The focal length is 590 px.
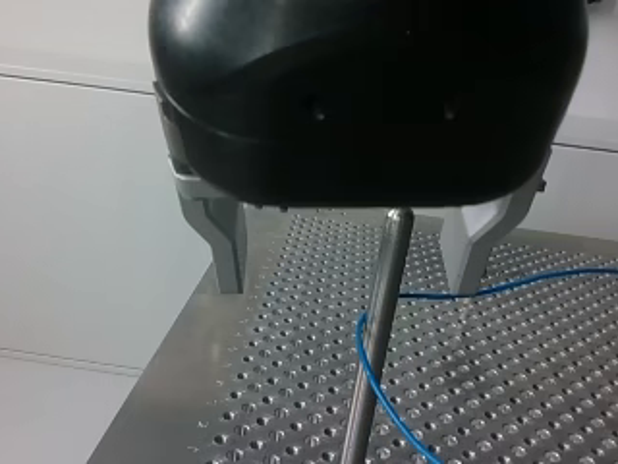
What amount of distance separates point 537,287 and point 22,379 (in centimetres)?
124.7

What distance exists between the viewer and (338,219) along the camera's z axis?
2.234ft

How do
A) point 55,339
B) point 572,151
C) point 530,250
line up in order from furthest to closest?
point 55,339
point 572,151
point 530,250

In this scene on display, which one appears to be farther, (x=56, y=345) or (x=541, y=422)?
(x=56, y=345)

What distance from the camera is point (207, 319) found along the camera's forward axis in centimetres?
43.9

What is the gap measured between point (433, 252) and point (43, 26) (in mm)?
1075

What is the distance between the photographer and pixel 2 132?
4.030 feet

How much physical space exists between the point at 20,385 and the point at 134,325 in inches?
11.58

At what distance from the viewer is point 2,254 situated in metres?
1.347

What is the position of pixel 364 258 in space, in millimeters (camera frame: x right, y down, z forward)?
(55, 26, 584)

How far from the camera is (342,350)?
42.2 centimetres

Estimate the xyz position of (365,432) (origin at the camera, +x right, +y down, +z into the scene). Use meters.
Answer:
(0.026, 0.093, 0.270)

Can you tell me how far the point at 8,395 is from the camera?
1326 mm

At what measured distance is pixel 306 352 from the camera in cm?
41.7

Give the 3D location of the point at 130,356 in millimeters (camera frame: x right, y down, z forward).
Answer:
(-437, 305, 1427)

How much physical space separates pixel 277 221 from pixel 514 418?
35.2 centimetres

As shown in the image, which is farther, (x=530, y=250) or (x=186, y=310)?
(x=530, y=250)

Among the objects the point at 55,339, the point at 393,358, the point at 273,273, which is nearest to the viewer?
the point at 393,358

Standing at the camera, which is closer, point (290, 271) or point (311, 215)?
point (290, 271)

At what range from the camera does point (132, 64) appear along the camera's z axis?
4.202 ft

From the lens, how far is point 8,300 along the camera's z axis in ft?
4.582

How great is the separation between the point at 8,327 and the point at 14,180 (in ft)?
1.284

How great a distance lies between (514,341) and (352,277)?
0.150m
